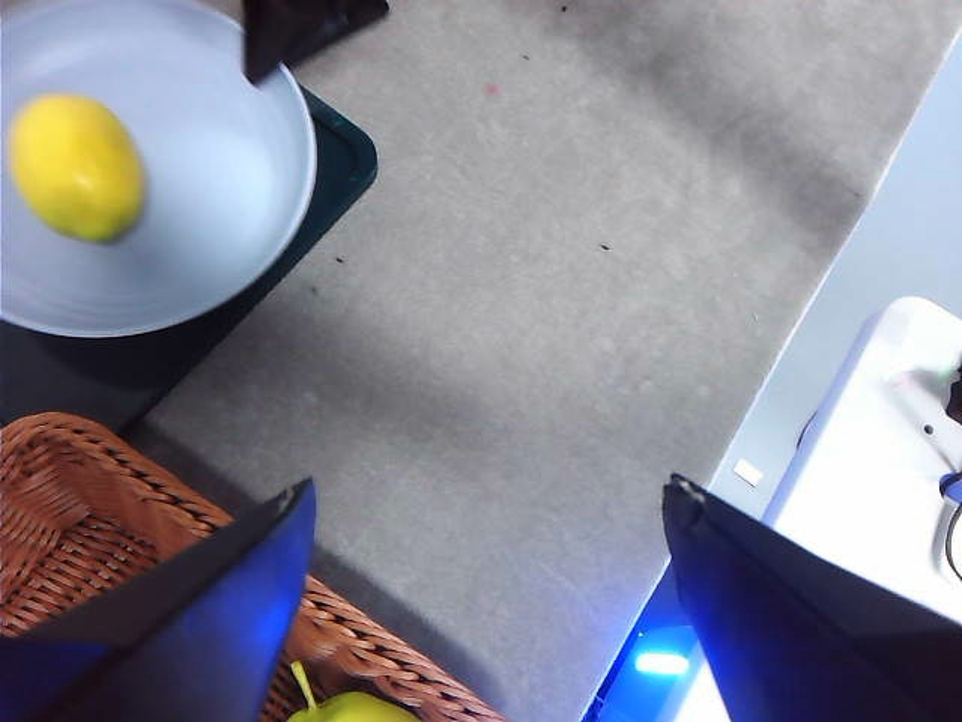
Camera frame vertical offset sign from the tool axis for the wicker basket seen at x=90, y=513 = down
sideways and up-down gripper shift to the light-blue plate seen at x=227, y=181 = 16.0 centimeters left, then 2.9 centimeters up
fingers to the wicker basket forward along the gripper's axis = 18.3 centimeters
gripper advance needed to reach the lemon = 23.8 centimeters
horizontal and vertical end effector correction for the lemon = 20.7 centimeters left, then 4.3 centimeters up
the light-blue plate distance from lens = 41.4 centimeters
